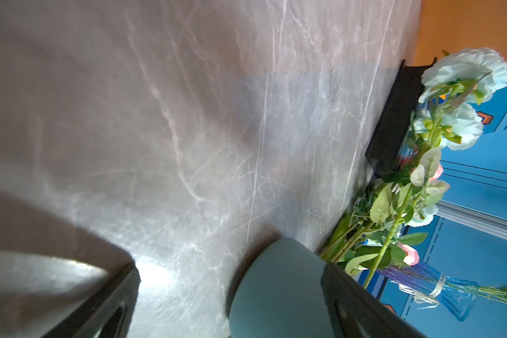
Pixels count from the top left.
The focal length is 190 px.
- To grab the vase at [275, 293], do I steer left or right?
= right
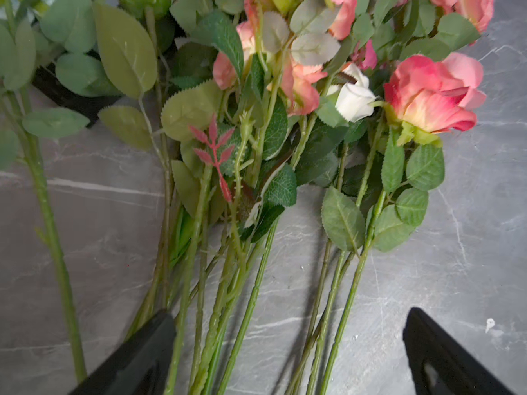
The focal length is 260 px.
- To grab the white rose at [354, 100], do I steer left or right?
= right
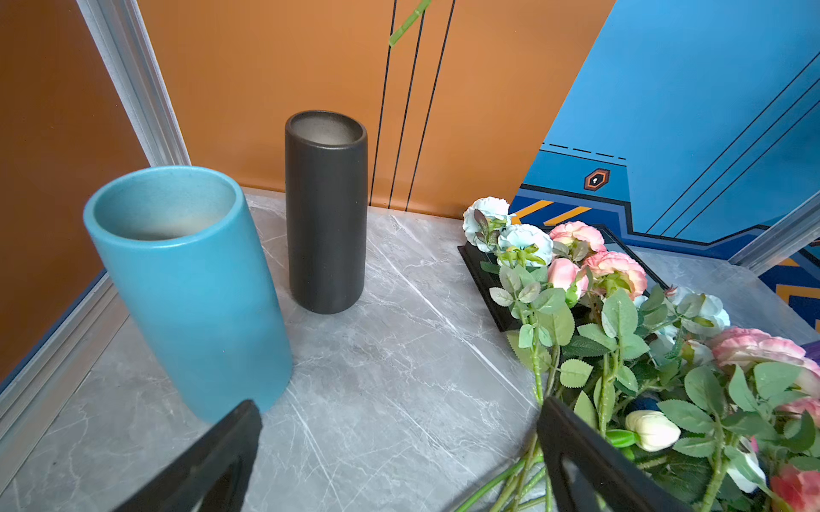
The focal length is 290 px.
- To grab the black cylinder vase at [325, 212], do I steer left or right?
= left
